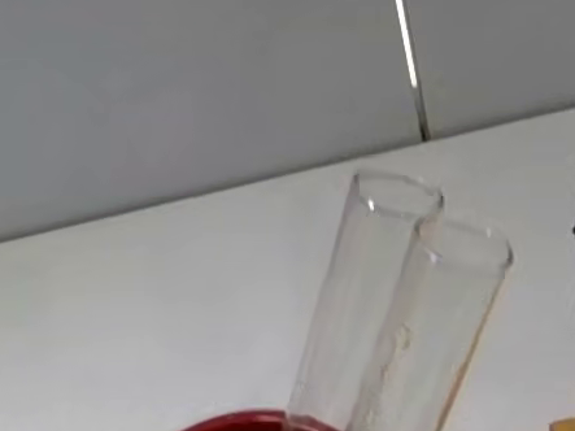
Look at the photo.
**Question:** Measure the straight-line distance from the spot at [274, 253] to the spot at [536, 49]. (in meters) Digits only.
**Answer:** 0.140

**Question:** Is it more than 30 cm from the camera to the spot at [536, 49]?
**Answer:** Yes

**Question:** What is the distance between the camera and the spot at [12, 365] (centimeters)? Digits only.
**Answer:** 37.3

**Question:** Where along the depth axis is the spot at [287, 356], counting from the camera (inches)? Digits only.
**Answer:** 13.4

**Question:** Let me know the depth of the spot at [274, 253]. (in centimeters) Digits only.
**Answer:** 37.9

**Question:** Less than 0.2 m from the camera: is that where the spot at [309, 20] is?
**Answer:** No

